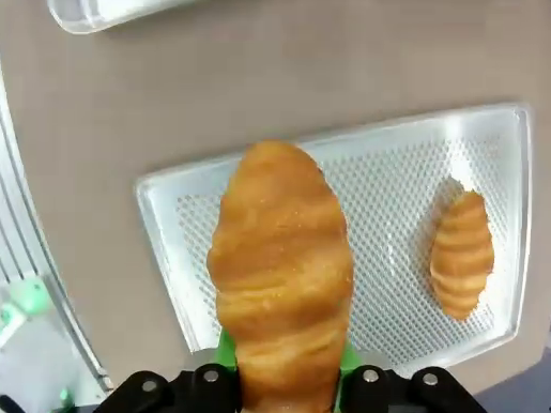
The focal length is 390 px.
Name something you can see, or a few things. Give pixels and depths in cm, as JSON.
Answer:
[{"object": "brown tabletop", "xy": [259, 62], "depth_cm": 32.0}, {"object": "perforated rectangular metal tray", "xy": [387, 169], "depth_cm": 35.9}, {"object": "golden-brown ridged croissant", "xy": [280, 265], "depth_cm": 10.4}]

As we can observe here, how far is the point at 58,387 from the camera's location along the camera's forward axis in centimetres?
46.7

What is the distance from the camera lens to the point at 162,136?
32.8cm

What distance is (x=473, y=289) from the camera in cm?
35.7

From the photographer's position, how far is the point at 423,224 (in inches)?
14.99

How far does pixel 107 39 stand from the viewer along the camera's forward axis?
0.972 ft

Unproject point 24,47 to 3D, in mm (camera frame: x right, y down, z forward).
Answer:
(-232, -148, 285)

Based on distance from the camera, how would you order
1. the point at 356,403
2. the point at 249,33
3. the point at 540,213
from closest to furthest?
the point at 356,403
the point at 249,33
the point at 540,213

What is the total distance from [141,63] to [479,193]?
1.179 feet

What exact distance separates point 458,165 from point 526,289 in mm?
220

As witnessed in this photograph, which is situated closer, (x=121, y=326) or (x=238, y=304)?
(x=238, y=304)

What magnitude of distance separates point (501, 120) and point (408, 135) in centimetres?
11.5

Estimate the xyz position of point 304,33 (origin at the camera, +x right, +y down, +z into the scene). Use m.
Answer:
(0.025, -0.151, 0.316)

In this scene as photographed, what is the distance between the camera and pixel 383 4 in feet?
1.034

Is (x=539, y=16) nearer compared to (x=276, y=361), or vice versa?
(x=276, y=361)

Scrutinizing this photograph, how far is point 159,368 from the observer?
0.395 metres

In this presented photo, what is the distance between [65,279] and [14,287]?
224mm

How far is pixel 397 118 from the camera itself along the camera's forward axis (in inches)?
13.63
